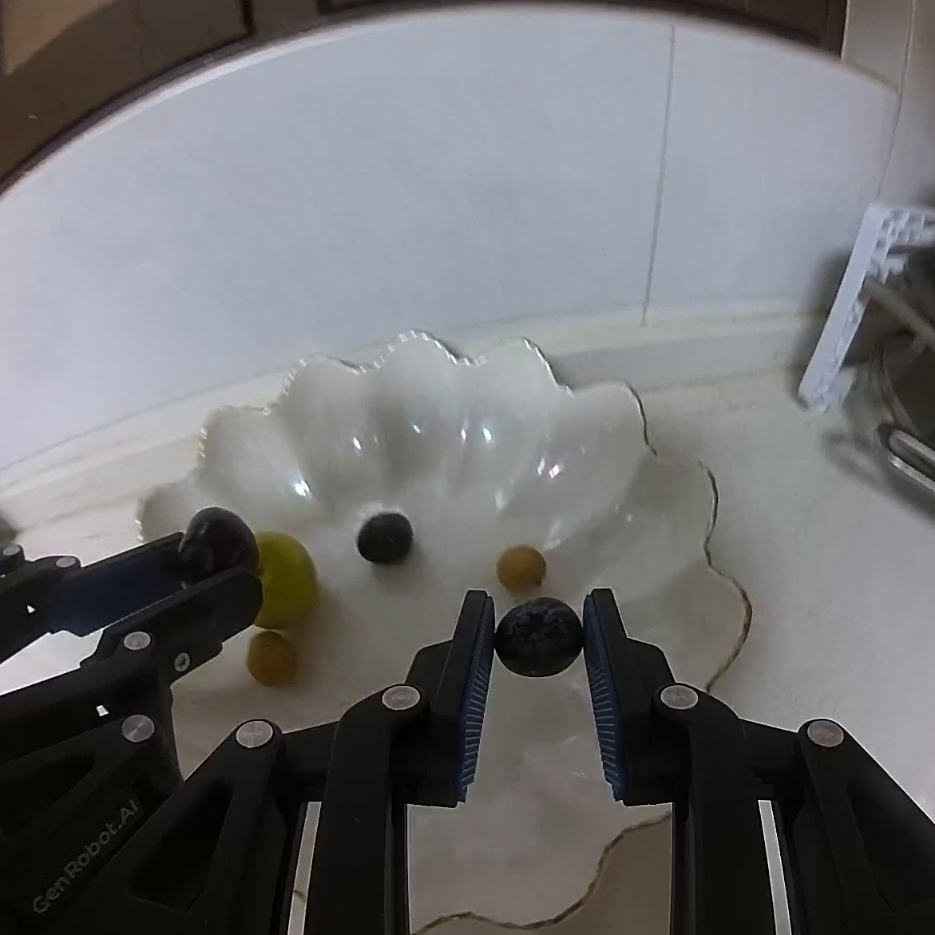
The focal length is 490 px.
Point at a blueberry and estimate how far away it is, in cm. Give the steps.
Location: (386, 536)
Endpoints: (385, 512), (385, 564)
Size in pixels = 564 − 512 = 52 px
True size ≈ 2.6 cm
Depth = focal length × true size / size in pixels = 490 × 2.6 / 52 = 24.5 cm
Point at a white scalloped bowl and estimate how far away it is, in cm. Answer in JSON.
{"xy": [493, 457], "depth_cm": 27.1}
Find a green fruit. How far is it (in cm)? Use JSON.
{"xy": [289, 580], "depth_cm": 20.3}
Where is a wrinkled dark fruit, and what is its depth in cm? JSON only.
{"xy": [541, 634], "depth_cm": 11.2}
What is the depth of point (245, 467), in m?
0.24
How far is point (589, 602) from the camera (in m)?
0.11
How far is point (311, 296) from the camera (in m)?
0.24
